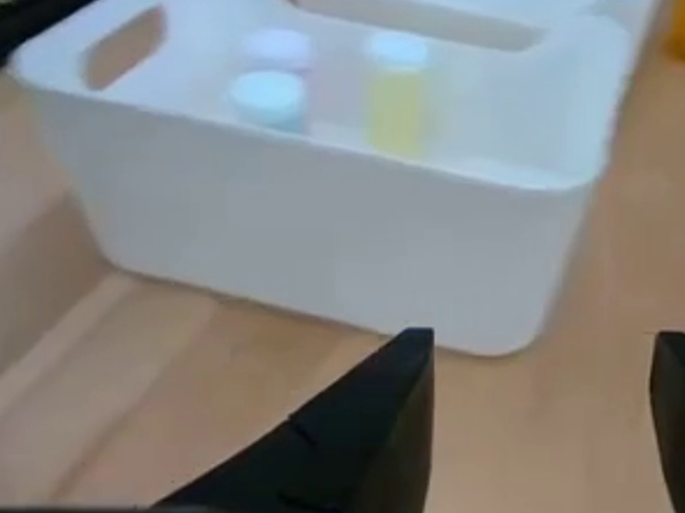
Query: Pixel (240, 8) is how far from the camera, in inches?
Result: ~13.8 inches
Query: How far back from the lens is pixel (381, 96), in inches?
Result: ~12.7 inches
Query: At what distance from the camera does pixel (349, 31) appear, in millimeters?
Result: ~341 millimeters
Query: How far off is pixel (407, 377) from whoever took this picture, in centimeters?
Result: ~8.8 centimeters
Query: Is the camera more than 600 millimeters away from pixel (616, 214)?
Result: no
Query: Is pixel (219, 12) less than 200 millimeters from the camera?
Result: no
